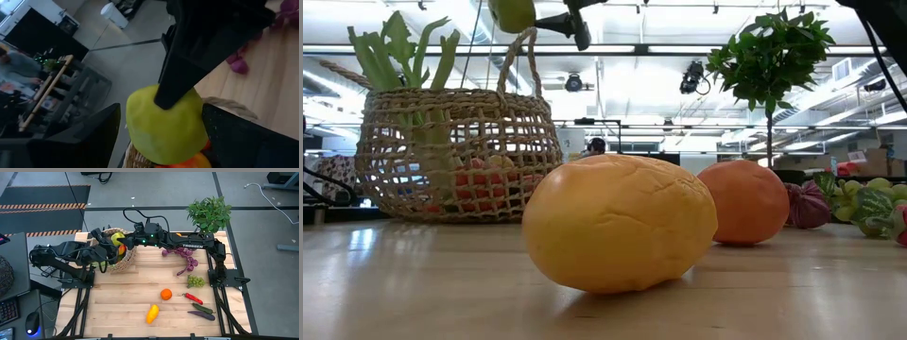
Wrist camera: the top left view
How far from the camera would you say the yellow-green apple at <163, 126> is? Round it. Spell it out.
twelve centimetres
